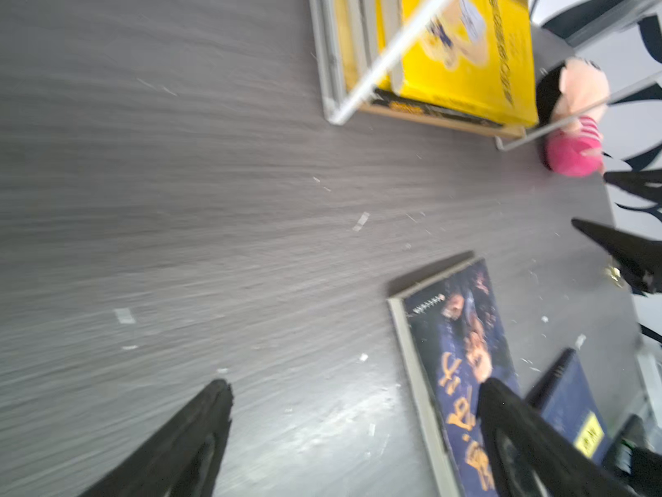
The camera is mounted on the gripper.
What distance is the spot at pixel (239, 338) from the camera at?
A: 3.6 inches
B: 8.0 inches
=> B
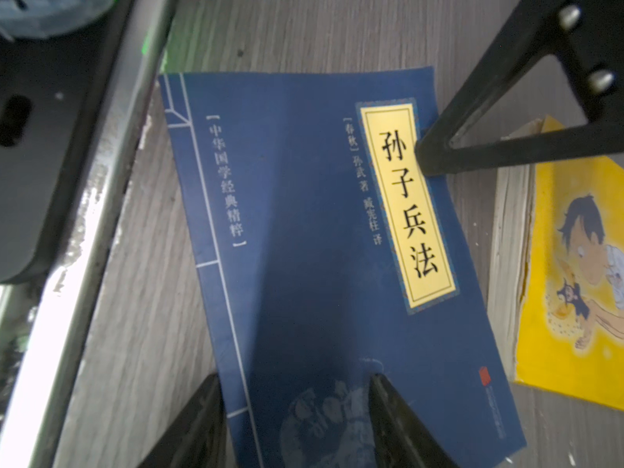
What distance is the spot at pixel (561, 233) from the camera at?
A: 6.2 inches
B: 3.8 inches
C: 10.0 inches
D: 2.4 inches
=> A
